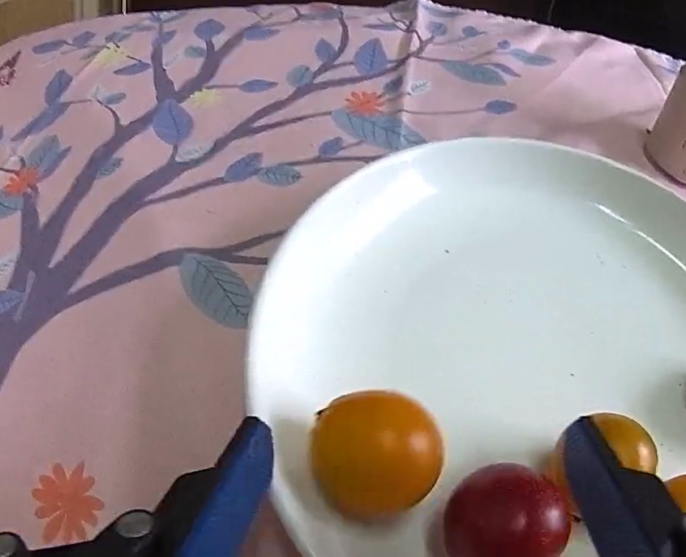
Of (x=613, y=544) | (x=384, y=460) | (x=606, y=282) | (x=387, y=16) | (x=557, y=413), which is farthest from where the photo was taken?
(x=387, y=16)

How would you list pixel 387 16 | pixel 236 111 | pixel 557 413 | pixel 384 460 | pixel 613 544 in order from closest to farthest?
pixel 613 544, pixel 384 460, pixel 557 413, pixel 236 111, pixel 387 16

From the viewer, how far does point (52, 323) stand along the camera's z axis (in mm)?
200

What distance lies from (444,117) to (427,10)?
20.0cm

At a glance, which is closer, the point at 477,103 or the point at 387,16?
the point at 477,103

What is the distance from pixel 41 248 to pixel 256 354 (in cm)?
15.6

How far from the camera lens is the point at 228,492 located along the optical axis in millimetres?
87

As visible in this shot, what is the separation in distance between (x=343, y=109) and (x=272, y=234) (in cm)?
12.2

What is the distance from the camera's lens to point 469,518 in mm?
119

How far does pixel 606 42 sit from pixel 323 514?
521mm

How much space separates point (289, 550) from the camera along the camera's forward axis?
0.146 meters

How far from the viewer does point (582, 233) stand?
0.238m

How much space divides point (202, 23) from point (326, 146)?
0.212 metres

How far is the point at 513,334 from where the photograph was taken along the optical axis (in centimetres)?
20.1

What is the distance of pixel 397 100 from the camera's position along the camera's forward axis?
321mm

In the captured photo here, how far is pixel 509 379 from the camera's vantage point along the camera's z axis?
0.613ft

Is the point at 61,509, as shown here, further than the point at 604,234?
No

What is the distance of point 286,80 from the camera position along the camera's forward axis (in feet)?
1.102

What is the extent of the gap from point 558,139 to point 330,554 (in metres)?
0.293

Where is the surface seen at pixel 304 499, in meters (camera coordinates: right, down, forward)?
(-0.012, 0.062, 0.131)

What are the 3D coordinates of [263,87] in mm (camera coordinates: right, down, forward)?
(-59, -134, 331)

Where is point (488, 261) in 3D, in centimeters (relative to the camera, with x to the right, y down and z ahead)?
(6.7, -0.8, 22.5)

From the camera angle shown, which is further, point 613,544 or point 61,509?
point 61,509
